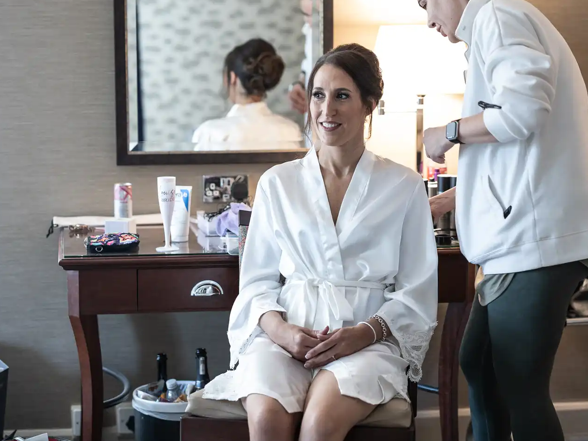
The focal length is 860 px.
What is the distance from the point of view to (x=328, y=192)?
214 centimetres

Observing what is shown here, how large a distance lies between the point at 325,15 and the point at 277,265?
3.24 feet

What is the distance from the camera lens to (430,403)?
295 cm

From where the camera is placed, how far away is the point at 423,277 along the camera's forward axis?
2057 mm

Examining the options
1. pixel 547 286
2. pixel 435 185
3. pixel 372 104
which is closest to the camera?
pixel 547 286

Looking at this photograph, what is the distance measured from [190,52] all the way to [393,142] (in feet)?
2.39

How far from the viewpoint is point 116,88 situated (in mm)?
2699

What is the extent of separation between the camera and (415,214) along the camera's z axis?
2098 mm

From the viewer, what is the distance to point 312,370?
6.49 ft

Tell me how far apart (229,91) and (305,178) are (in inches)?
28.1

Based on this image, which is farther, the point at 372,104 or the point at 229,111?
the point at 229,111

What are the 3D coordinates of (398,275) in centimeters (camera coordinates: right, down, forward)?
(26, 13, 209)

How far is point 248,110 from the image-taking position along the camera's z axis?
2779mm

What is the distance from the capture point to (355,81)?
2.13 metres

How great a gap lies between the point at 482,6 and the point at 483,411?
3.29ft

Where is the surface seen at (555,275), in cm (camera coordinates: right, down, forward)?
(56, 12, 182)

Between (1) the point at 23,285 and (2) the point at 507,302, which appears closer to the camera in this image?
(2) the point at 507,302

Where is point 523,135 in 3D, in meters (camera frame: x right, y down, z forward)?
(0.48, -0.18, 1.76)

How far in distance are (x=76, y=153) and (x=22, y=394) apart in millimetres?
799

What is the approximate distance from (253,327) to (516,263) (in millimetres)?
630

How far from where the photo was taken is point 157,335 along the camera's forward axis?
2.84 metres

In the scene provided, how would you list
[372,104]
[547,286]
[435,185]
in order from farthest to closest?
[435,185], [372,104], [547,286]

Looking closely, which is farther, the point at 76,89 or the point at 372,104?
the point at 76,89
